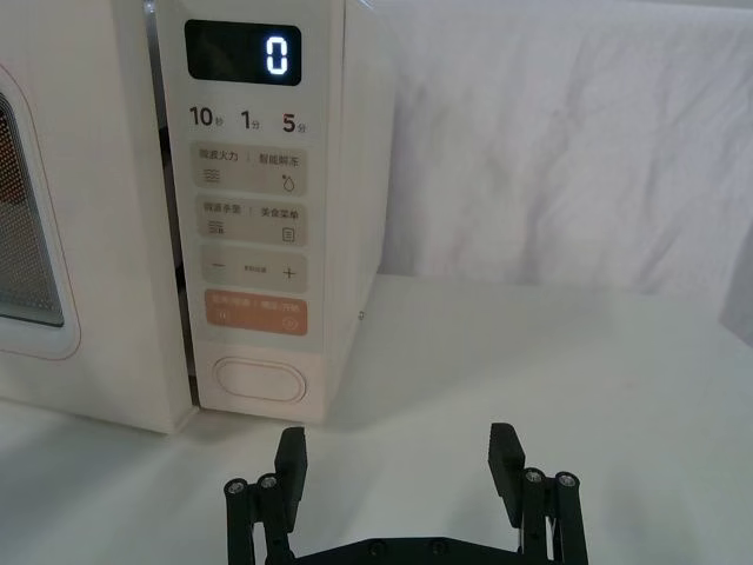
What depth does the camera see the wide cream button at (millimetres)? Tell me briefly.
In this image, the depth of the wide cream button is roughly 277 millimetres.
Camera distance of the orange key (millimetres)? Tell me briefly.
Looking through the camera, the orange key is about 256 millimetres away.
What's the end-to-end length of the wide cream button (millimetres)? Tell me briefly.
The overall length of the wide cream button works out to 55 millimetres.
